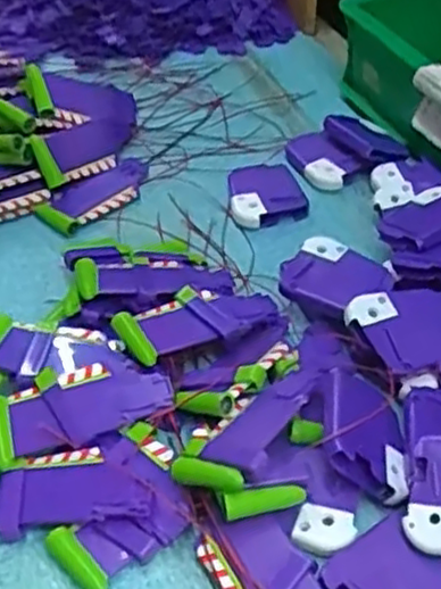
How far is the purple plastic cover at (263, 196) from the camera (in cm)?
55.6
